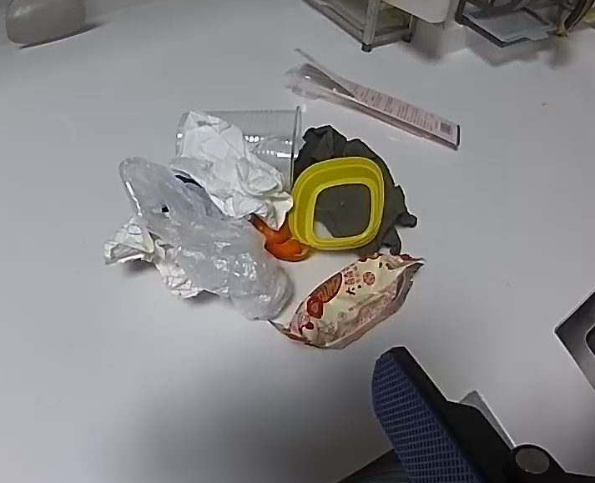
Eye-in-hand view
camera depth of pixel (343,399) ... 32.3 centimetres
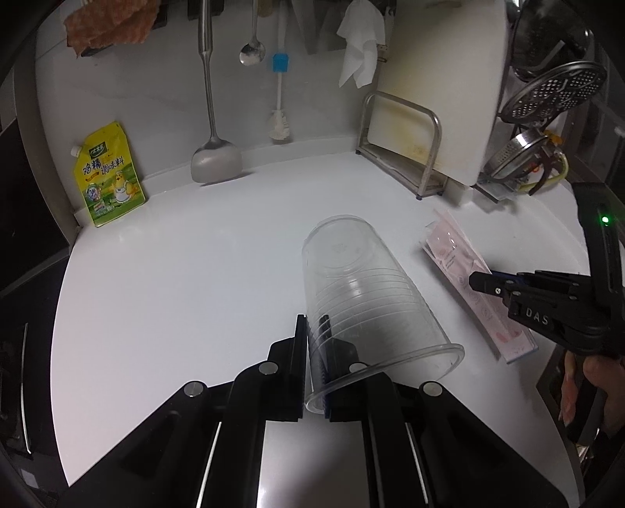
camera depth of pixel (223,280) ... 26.6 centimetres
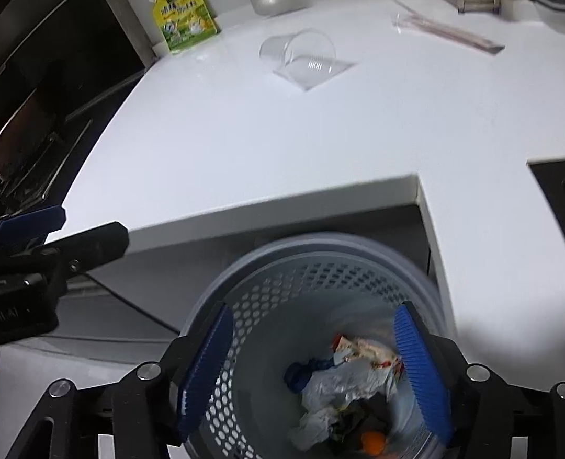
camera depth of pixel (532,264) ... 15.6 centimetres
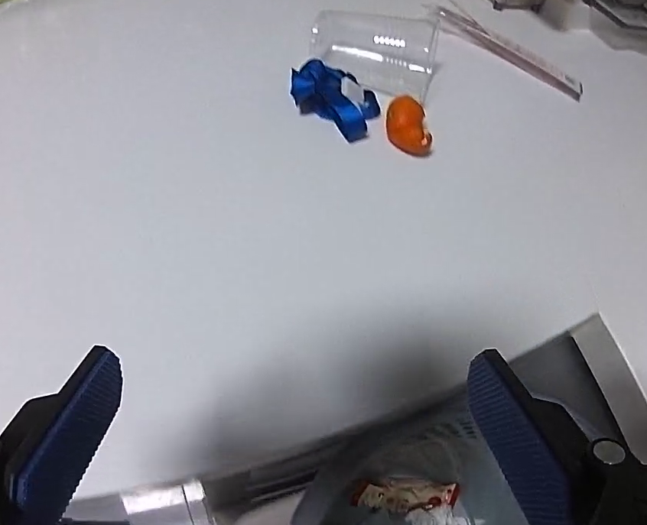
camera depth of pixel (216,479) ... 19.9 centimetres
